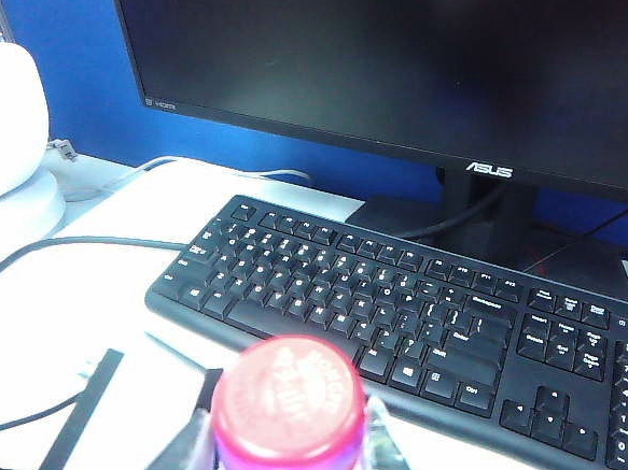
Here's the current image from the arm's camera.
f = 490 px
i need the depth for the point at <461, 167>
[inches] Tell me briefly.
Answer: Its depth is about 13.7 inches.
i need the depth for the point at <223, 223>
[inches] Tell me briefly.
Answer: Its depth is about 18.8 inches.
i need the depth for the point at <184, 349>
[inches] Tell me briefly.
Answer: Its depth is about 15.6 inches.
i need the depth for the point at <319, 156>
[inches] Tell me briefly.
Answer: Its depth is about 22.7 inches.
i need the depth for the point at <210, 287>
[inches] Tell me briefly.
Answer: Its depth is about 16.6 inches.
